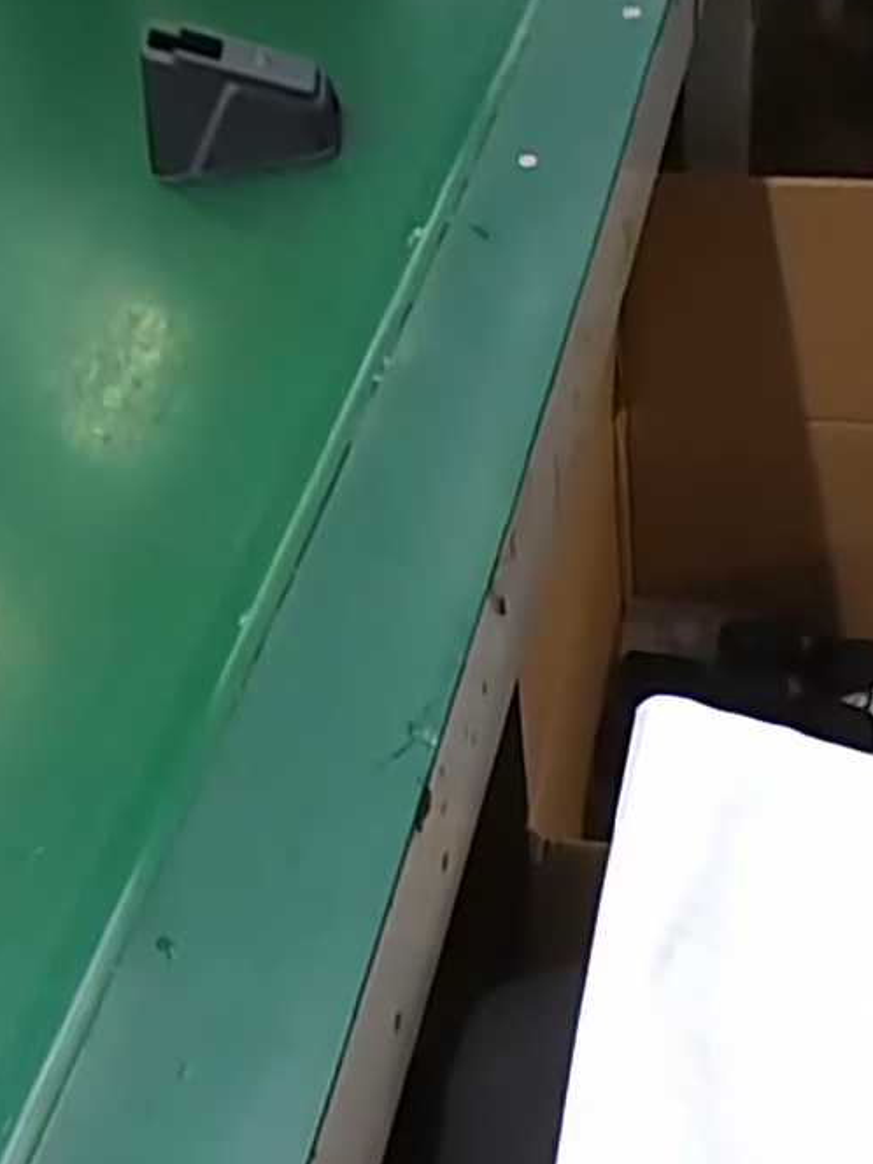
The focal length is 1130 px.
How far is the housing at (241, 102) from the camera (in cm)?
41.9
